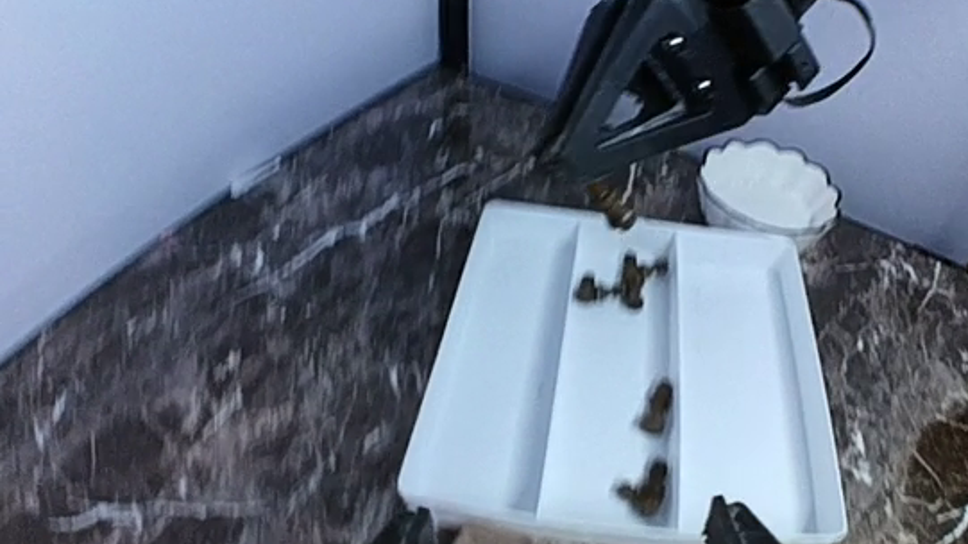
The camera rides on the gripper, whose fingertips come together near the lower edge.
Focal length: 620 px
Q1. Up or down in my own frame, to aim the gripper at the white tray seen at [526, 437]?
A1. down

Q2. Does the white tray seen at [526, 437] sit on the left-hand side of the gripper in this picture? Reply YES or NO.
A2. YES

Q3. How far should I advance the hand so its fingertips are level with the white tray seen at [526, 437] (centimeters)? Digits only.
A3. 22.8

